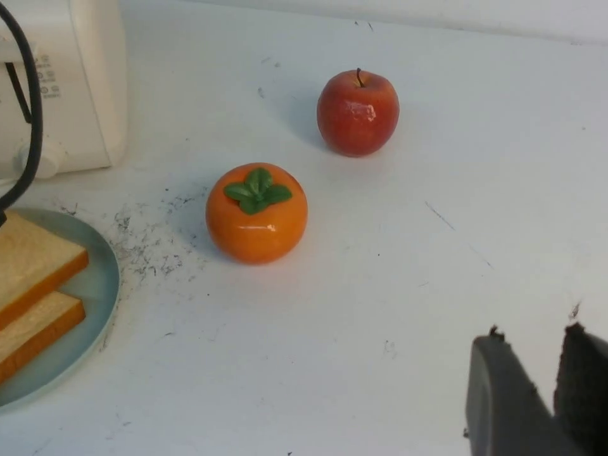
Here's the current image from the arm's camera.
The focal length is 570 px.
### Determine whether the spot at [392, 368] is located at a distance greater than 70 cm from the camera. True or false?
false

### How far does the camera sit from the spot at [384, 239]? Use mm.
around 515 mm

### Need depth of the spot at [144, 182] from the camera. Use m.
around 0.554 m

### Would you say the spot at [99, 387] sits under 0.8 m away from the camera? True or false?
true

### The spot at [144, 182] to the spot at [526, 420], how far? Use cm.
around 51.2 cm

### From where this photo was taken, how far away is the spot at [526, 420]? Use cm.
around 8.2 cm

